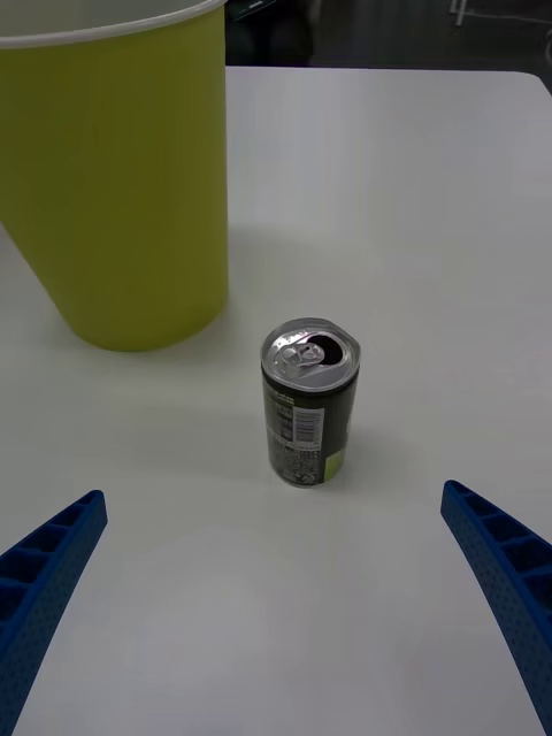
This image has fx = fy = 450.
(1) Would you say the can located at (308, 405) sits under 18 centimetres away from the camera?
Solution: Nope.
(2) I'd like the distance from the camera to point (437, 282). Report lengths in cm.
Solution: Approximately 43.0 centimetres.
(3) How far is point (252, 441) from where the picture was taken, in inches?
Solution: It's 12.5 inches away.
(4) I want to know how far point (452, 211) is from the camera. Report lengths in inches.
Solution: Around 20.2 inches.
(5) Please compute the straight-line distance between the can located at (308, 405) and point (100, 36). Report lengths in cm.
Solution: Approximately 19.9 centimetres.
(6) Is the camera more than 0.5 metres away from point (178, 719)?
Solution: Nope.
